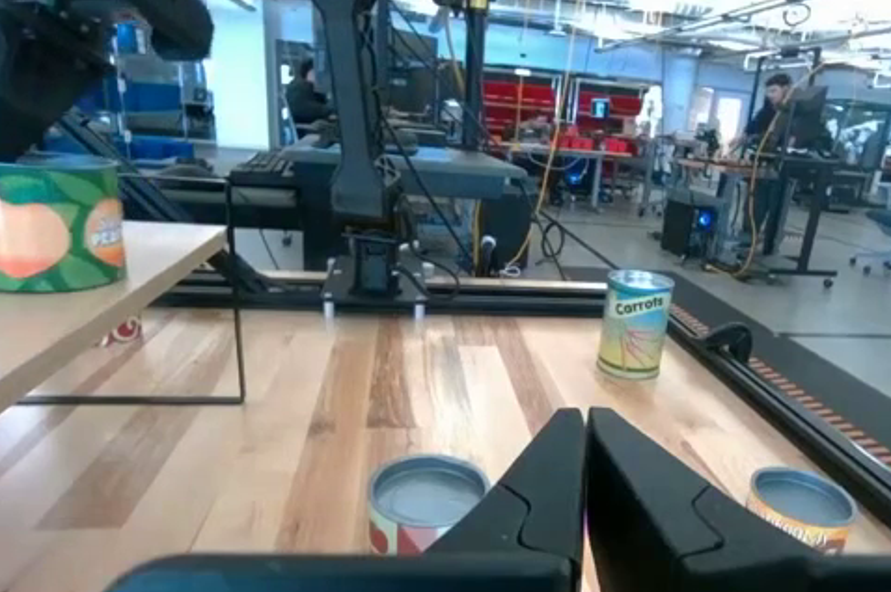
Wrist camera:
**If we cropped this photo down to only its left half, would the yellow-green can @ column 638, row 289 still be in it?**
no

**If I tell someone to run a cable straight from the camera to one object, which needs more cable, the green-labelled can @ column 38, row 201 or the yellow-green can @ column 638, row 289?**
the yellow-green can

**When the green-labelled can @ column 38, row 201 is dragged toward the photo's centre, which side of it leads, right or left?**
right

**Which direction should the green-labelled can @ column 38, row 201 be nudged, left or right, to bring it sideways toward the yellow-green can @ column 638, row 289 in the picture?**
right

